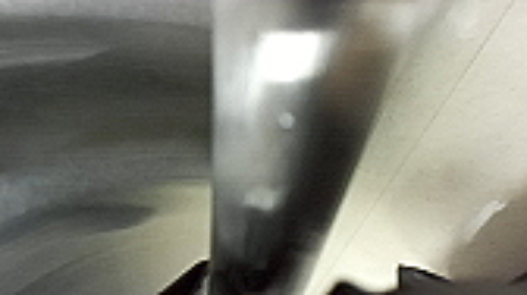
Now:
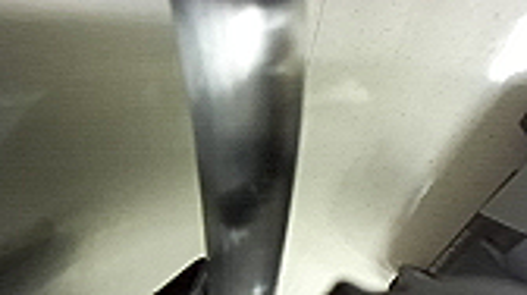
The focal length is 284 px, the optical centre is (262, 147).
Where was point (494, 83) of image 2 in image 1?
out of view
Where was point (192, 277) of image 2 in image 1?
on the gripper
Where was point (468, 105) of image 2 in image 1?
out of view
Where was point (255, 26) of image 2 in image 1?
moved
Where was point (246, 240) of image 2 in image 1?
moved
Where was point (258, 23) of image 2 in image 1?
moved
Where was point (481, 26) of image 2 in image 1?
out of view
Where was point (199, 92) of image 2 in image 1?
moved
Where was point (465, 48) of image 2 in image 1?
out of view
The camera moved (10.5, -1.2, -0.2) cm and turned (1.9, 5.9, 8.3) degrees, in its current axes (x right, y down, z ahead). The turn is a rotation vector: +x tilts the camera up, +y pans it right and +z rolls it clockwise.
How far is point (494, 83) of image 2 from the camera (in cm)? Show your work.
Match in image 1: out of view, so can't triangulate
Depth ~ 58.8 cm
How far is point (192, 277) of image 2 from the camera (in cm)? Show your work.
Match in image 1: it moves with the camera, so can't triangulate
Depth ~ 10.9 cm
